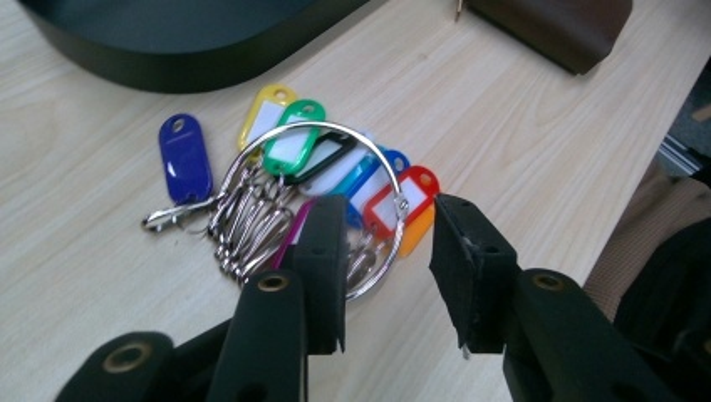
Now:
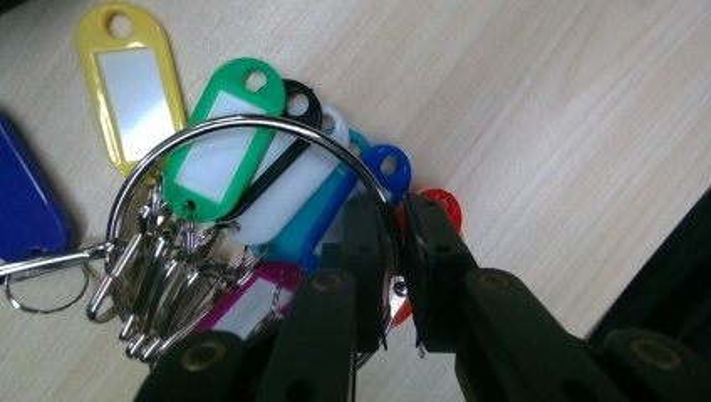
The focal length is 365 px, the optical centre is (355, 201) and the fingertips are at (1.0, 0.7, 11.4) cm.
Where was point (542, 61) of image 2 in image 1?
[489, 143]
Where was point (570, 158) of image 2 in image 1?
[517, 196]
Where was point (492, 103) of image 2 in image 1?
[463, 159]
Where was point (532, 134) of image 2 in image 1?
[490, 179]
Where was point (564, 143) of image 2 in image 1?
[511, 186]
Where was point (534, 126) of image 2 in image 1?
[490, 175]
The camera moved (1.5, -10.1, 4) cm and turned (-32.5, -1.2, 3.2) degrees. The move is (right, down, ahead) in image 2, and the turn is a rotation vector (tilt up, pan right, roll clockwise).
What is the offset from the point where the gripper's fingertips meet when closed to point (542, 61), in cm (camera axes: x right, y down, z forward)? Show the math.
In image 1: (489, 143)
Lens distortion: small
Without the rotation = (489, 143) rotated by (32.5, 1.2, -3.2) degrees = (532, -136)
Disparity in y = -136 − 61 = -197 px
Pixels from centre = -136 − 201 = -337 px
Depth = (focal length × move down − pixels from centre × move ahead) / disparity = (365 × (-10.1) − (-337) × 4) / (-197) = (-3686.5 − (-1348)) / (-197) = -2338.5 / (-197) = 11.9 cm
Right of the camera = (x − centre x) × depth / focal length = (542 − 355) × 11.9 / 365 = 6.1 cm
Down from the camera = (y − centre y) × depth / focal length = (61 − 201) × 11.9 / 365 = -4.6 cm
From the fingertips = (right, down, depth) − fingertips = (6.1, -4.6, 11.9) − (1.0, 0.7, 11.4) = (5.1, -5.3, 0.5) cm
Between the fingers? no
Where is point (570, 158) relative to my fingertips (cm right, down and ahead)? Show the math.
In image 1: (517, 196)
Lens distortion: small
Without the rotation = (517, 196) rotated by (32.5, 1.2, -3.2) degrees = (554, -53)
Disparity in y = -53 − 158 = -211 px
Pixels from centre = -53 − 201 = -254 px
Depth = (focal length × move down − pixels from centre × move ahead) / disparity = (365 × (-10.1) − (-254) × 4) / (-211) = (-3686.5 − (-1016)) / (-211) = -2670.5 / (-211) = 12.7 cm
Right of the camera = (x − centre x) × depth / focal length = (570 − 355) × 12.7 / 365 = 7.5 cm
Down from the camera = (y − centre y) × depth / focal length = (158 − 201) × 12.7 / 365 = -1.5 cm
From the fingertips = (right, down, depth) − fingertips = (7.5, -1.5, 12.7) − (1.0, 0.7, 11.4) = (6.5, -2.2, 1.3) cm
Between the fingers? no
